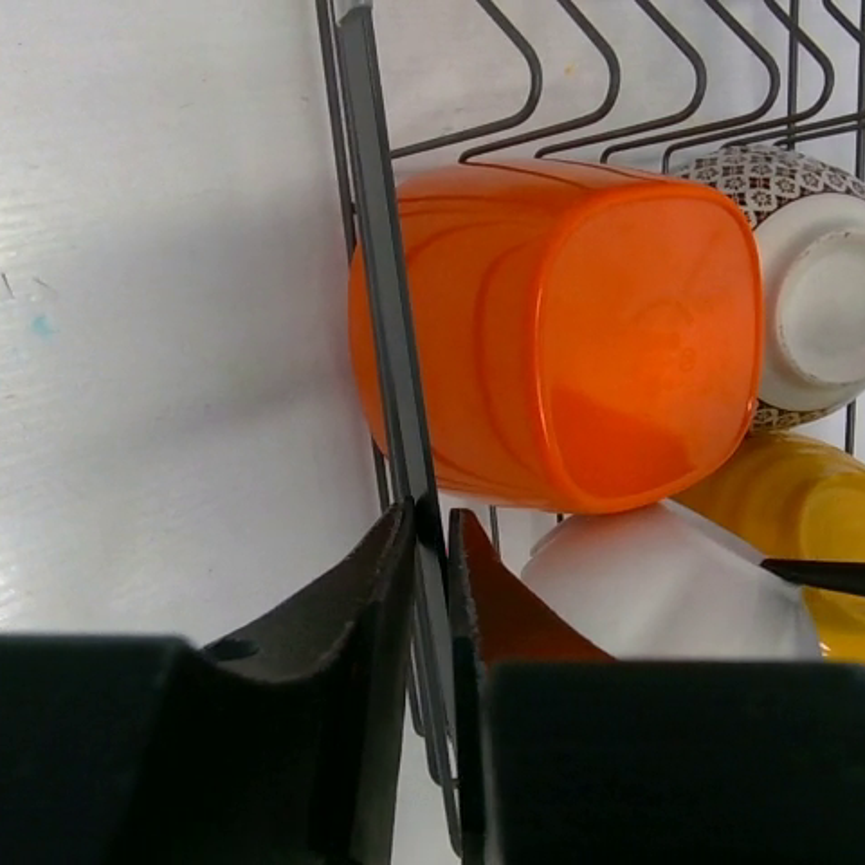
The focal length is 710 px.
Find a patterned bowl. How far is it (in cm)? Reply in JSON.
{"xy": [842, 289], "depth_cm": 23.2}
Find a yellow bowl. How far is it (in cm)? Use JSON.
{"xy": [801, 500], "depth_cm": 24.3}
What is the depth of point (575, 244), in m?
0.164
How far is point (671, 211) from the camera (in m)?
0.176
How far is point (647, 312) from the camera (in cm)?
17.8
